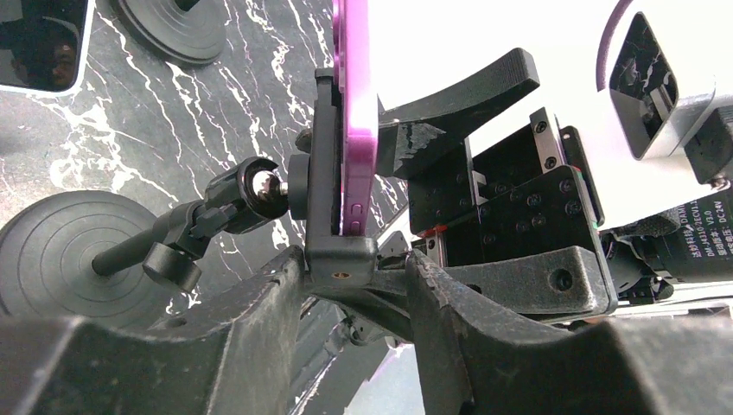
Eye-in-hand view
distance from fingertips to the purple phone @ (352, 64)? Roughly is fine.
=> ~3 inches
